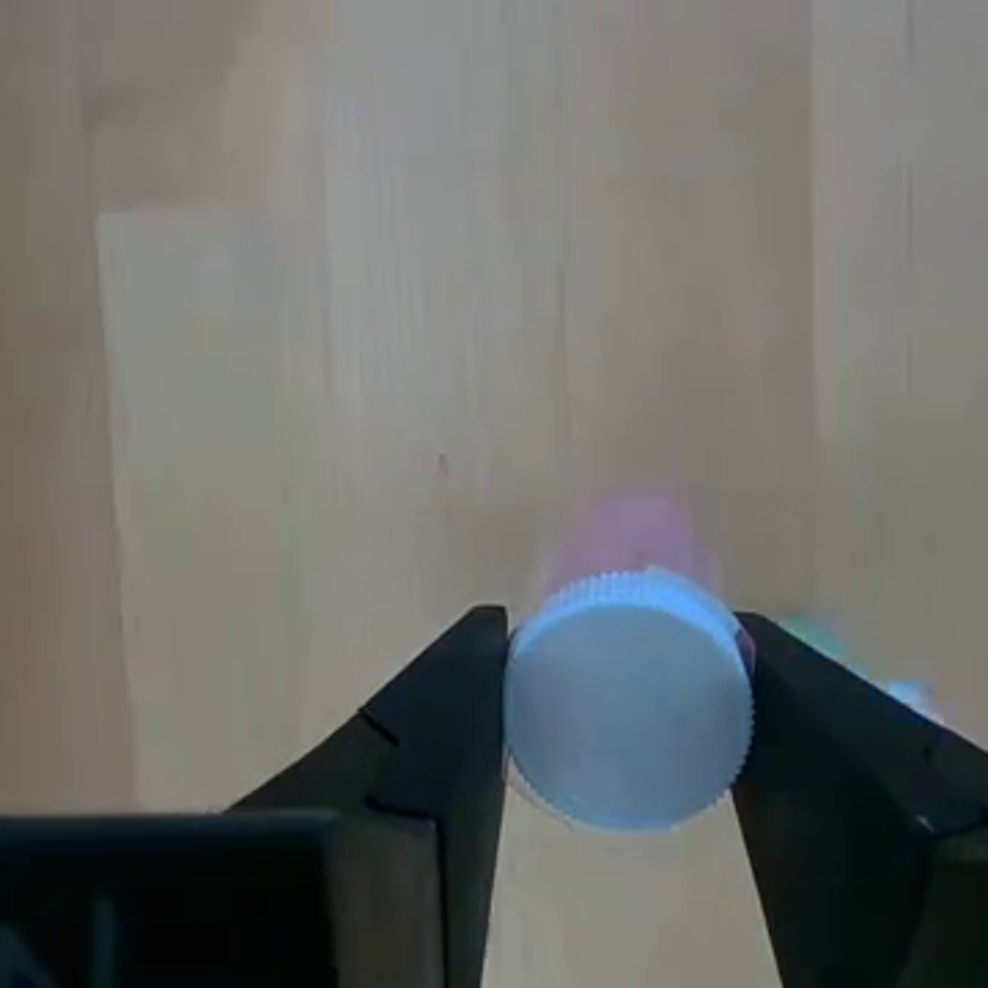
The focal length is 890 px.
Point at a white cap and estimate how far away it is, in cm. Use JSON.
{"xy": [627, 668], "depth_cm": 8.8}
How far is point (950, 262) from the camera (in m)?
0.165
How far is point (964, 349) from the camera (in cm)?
16.6
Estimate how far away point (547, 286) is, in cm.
17.1
